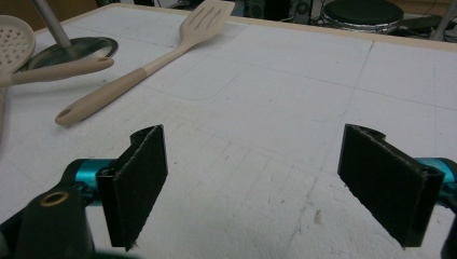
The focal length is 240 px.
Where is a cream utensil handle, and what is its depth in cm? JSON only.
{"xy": [86, 106], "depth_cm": 25.3}
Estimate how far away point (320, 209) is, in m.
0.162
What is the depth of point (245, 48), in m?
0.349
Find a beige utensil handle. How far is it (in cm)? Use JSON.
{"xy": [86, 66], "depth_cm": 28.5}
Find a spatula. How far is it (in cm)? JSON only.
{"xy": [204, 23], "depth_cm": 36.6}
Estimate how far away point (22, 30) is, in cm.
38.8
